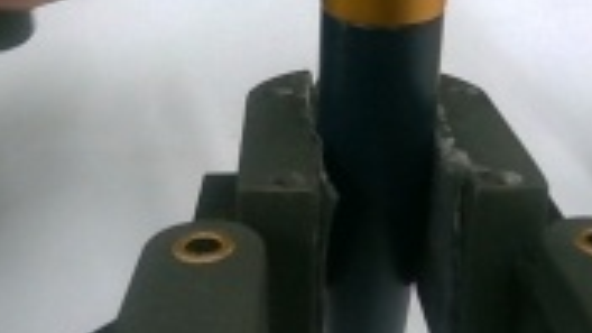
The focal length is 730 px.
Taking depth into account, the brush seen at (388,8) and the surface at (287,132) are 2 cm apart.
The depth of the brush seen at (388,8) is 8 cm.
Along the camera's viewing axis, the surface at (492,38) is 33 cm out.
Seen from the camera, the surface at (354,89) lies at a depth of 9 cm.
